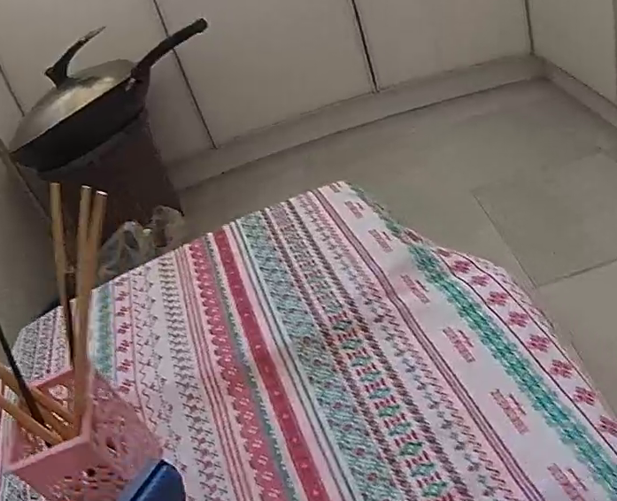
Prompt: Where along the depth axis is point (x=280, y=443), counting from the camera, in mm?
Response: 366 mm

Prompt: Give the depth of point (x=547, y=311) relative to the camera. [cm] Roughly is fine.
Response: 70 cm

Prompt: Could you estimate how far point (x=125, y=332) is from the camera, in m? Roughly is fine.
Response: 0.52 m

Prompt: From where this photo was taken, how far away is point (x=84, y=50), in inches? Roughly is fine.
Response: 43 in

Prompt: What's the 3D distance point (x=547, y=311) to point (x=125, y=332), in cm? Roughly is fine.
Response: 55 cm

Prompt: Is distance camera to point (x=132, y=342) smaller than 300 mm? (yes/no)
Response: No

